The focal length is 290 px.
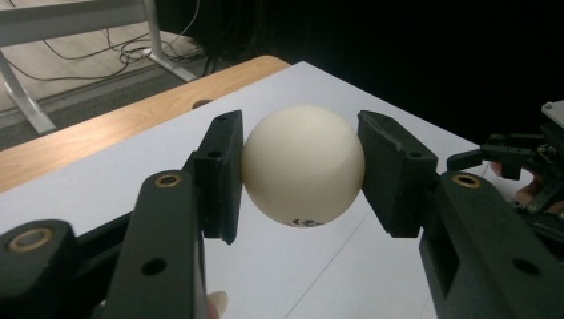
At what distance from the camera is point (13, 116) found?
1.39 metres

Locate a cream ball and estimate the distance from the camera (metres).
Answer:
(303, 164), 0.095 metres

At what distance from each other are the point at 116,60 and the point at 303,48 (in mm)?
1282

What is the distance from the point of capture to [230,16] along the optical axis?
174.3cm

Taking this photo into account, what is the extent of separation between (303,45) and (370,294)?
1490 millimetres

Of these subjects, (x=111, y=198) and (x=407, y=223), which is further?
(x=111, y=198)

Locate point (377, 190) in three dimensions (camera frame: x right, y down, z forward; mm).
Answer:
(32, 10, 96)

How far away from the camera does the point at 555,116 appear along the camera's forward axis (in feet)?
0.95

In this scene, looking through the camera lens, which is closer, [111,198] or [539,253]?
[539,253]

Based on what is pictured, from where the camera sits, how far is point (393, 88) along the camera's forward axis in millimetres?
1189

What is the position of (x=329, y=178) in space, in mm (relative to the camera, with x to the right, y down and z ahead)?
(16, 6, 95)

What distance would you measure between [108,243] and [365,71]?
134.9cm

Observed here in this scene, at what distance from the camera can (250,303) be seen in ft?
0.83

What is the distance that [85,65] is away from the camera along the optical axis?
1828 millimetres

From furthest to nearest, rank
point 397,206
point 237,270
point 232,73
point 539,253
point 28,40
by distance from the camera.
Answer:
1. point 28,40
2. point 232,73
3. point 237,270
4. point 397,206
5. point 539,253

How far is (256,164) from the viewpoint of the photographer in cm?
9.9

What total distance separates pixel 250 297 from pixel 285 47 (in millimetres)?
1550

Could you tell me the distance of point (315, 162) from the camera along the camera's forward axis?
0.10m
